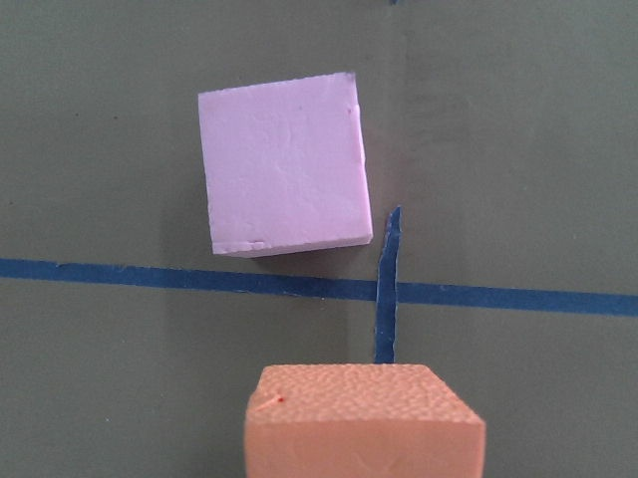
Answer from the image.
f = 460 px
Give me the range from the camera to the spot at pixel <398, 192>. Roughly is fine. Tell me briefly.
Estimated at 0.23 m.

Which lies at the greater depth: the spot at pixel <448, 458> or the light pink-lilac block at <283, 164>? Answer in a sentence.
The light pink-lilac block at <283, 164> is further away.

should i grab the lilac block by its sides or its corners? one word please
sides

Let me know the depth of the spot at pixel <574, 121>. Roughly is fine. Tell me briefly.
0.22 m or so.

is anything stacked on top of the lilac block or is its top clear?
its top is clear, with nothing stacked on it.

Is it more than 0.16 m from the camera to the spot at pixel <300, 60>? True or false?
true

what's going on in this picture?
a lilac block and an orange-pink block with a rough texture are on or above a dark grey surface marked with crossing strips of blue tape.

